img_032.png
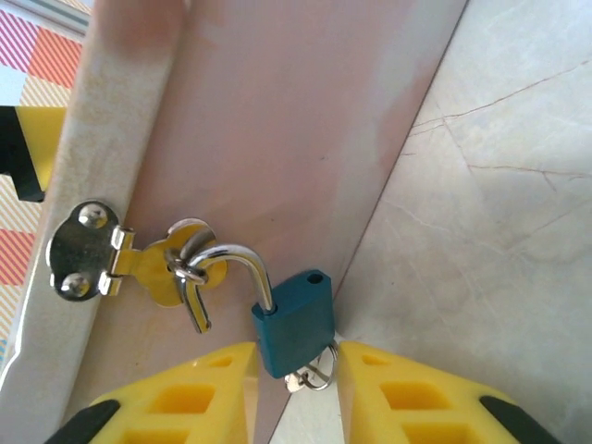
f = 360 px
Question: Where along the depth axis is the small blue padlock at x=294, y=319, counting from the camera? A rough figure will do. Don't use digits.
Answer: Ten centimetres.

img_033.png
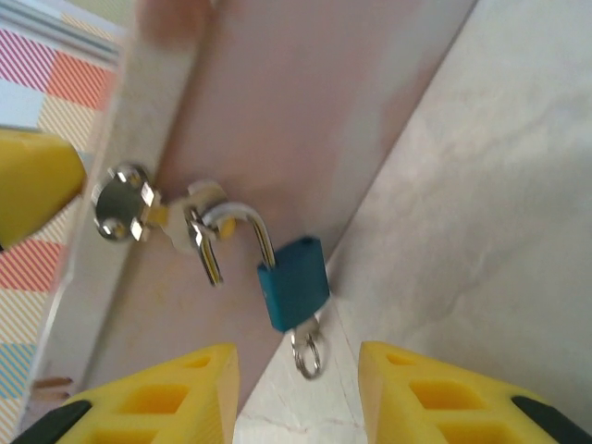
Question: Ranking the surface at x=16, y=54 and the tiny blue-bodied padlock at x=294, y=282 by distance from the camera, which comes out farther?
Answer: The surface at x=16, y=54.

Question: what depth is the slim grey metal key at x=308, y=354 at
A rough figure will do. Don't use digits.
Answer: Fourteen centimetres.

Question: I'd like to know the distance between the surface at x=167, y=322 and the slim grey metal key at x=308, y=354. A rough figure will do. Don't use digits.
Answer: Five centimetres.

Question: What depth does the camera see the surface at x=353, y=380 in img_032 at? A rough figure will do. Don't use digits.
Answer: Seven centimetres.

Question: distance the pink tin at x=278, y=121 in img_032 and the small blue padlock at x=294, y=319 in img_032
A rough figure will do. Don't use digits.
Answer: Five centimetres.

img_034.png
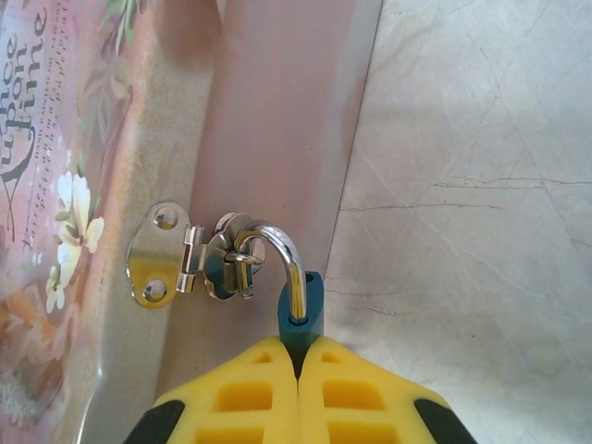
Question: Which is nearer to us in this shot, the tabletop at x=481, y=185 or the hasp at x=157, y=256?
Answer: The hasp.

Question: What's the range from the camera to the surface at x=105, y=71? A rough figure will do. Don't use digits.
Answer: Eight centimetres.

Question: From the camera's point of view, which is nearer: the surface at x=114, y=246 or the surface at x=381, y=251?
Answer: The surface at x=114, y=246.

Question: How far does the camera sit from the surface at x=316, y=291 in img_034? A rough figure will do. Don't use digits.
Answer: Ten centimetres.

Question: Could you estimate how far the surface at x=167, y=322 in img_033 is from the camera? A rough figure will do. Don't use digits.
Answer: Thirteen centimetres.

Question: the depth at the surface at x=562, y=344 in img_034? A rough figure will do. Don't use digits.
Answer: Ten centimetres.

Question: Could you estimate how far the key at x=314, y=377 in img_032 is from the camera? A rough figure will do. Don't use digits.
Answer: Twelve centimetres.

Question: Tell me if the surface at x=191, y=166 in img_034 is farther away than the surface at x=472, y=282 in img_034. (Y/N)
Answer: N.

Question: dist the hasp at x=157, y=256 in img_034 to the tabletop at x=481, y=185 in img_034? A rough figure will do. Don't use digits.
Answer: Nine centimetres.

